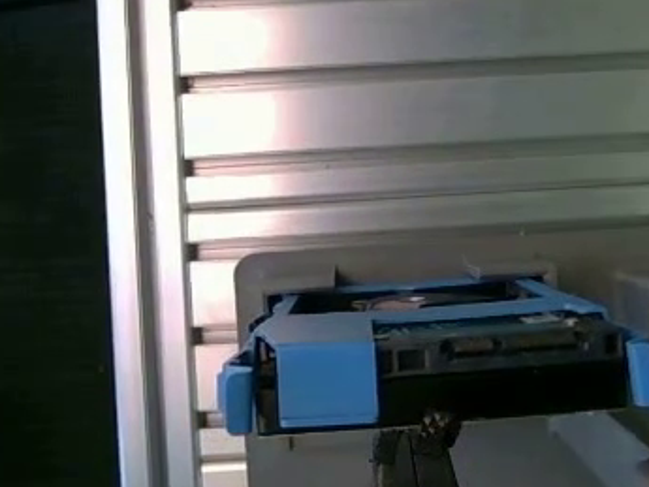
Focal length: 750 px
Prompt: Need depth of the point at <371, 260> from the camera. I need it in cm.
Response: About 35 cm.

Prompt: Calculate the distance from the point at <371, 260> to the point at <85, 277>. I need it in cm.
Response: About 90 cm.

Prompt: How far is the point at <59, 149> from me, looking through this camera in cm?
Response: About 115 cm.

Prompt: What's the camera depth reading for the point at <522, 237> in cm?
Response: About 35 cm.

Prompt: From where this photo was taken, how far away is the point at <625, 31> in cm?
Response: About 34 cm.

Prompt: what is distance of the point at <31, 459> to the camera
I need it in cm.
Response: About 120 cm.

